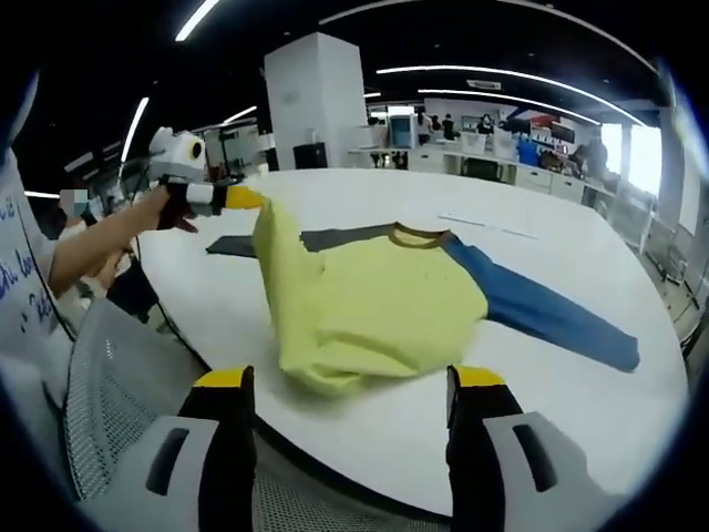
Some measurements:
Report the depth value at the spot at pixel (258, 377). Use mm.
About 234 millimeters

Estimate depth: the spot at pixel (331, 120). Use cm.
About 259.0 centimeters

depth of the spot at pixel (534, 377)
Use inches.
About 7.1 inches

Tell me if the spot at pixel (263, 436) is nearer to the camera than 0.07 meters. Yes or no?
No

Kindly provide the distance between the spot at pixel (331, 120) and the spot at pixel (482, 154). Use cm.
About 187.2 centimeters

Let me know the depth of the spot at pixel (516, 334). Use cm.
About 23.7 centimeters

